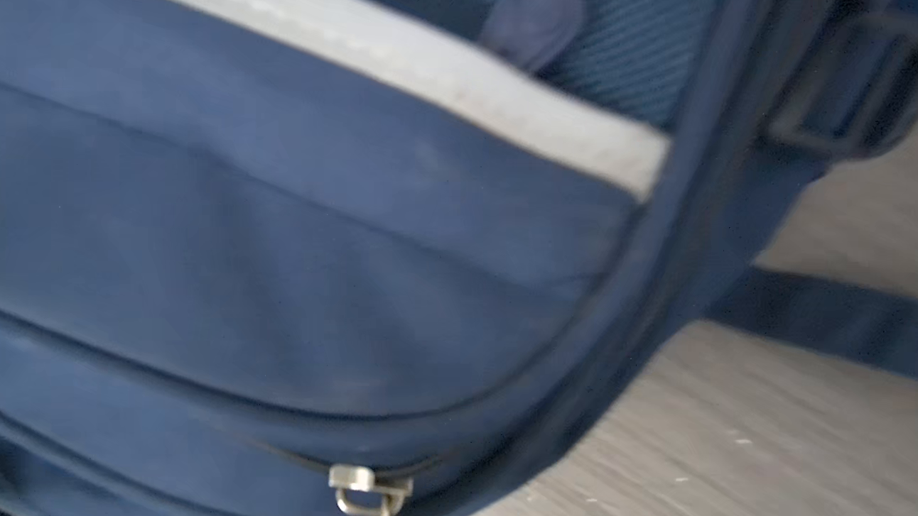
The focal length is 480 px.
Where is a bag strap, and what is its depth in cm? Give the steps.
Position in the image: (891, 332)
Edges: (888, 370), (906, 297)
Size in the image = sqrt((906 - 888)**2 + (370 - 297)**2) = 75 px
Physical size ~ 2.4 cm
Distance = focal length * physical size / size in the image = 480 * 2.4 / 75 = 15.4 cm
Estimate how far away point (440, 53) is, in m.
0.069
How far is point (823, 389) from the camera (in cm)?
17.0
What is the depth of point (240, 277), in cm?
8.0
